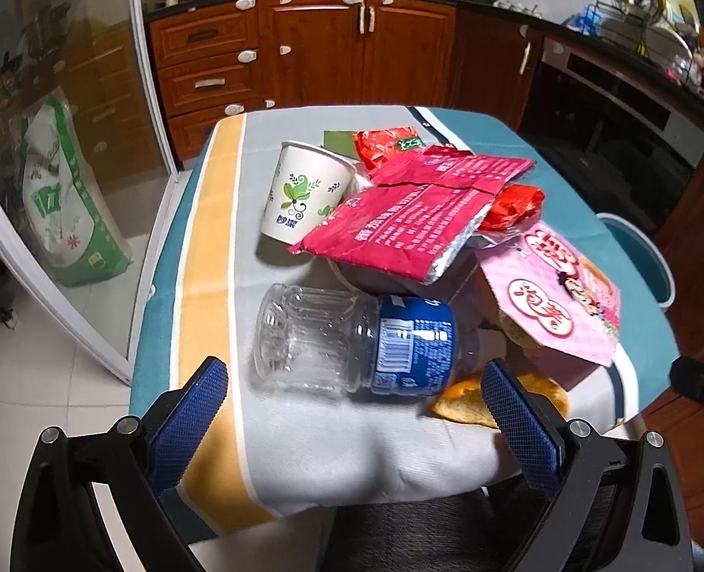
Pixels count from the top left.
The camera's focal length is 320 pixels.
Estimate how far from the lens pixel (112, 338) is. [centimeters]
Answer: 67.3
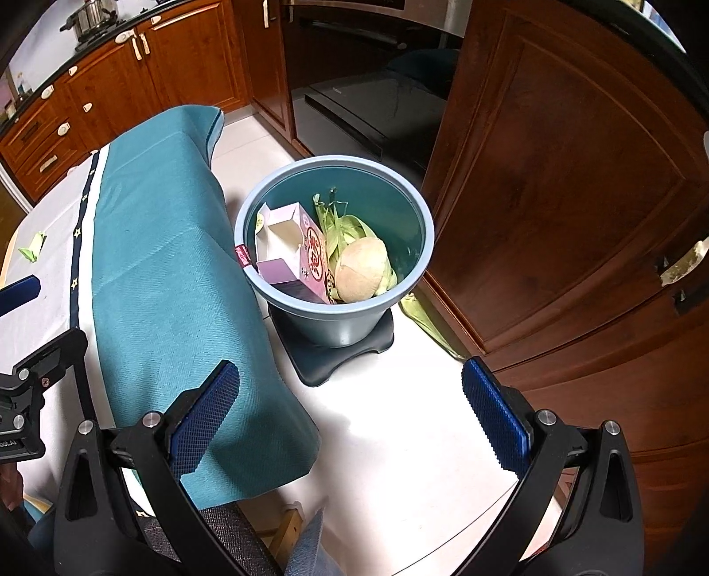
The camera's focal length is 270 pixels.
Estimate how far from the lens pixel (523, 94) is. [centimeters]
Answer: 20.1
